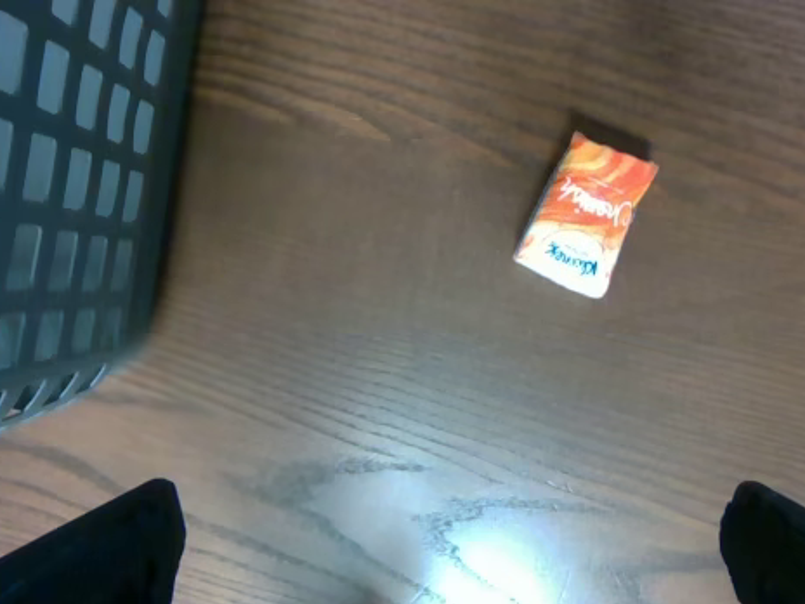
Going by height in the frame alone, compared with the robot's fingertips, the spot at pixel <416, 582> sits lower.
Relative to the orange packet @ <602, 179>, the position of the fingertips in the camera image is lower.
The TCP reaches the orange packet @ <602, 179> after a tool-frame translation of 8 centimeters to the right, 1 centimeter up and 21 centimeters forward.
